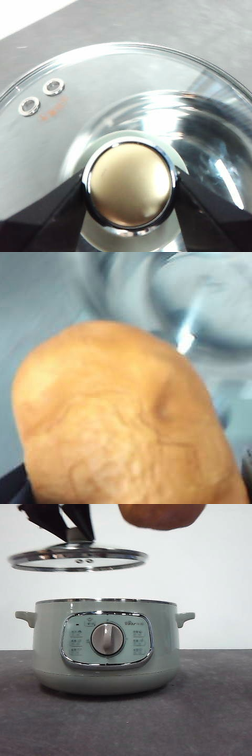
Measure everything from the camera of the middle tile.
Taking depth into account, the spot at pixel (126, 383) and the wrinkled orange-brown potato located at (137, 487) are 22 mm apart.
The wrinkled orange-brown potato located at (137, 487) lies at roughly 87 mm from the camera.
The estimated distance from the spot at pixel (224, 269) to the spot at pixel (38, 367) is 300 mm.
The Euclidean distance from the spot at pixel (40, 333) to the spot at pixel (233, 389) measures 223 mm.
distance from the spot at pixel (15, 428) to the spot at pixel (183, 400) is roughly 299 mm
The spot at pixel (38, 367) lies at roughly 99 mm from the camera.
